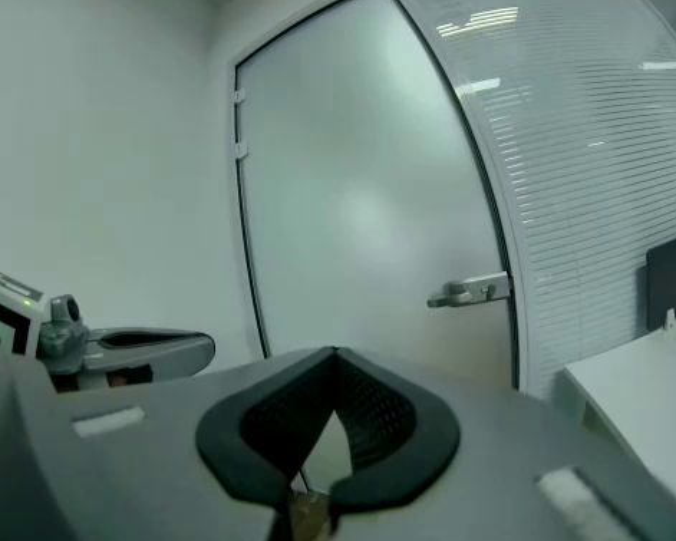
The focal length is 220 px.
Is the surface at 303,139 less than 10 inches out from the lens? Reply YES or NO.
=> NO
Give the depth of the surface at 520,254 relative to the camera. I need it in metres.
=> 0.440 metres
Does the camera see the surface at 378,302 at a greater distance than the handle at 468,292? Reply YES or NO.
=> YES
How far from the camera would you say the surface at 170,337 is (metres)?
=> 0.147 metres
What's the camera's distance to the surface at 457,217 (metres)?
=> 0.522 metres
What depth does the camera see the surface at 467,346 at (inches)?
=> 21.1 inches
